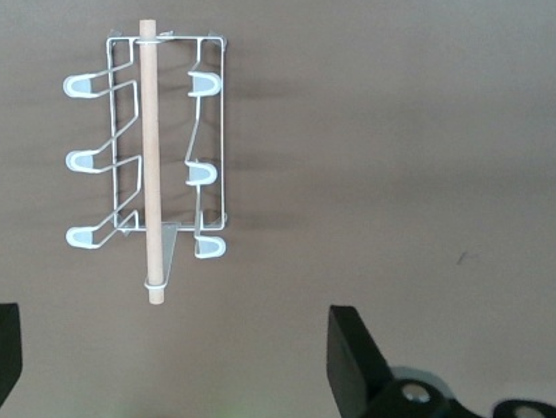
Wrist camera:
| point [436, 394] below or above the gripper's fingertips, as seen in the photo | Below. |
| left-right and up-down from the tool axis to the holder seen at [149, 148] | Left by 0.04 meters; up by 0.03 meters. |
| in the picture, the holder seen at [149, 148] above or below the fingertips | Above. |
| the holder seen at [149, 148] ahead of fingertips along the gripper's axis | 0.28 meters. |
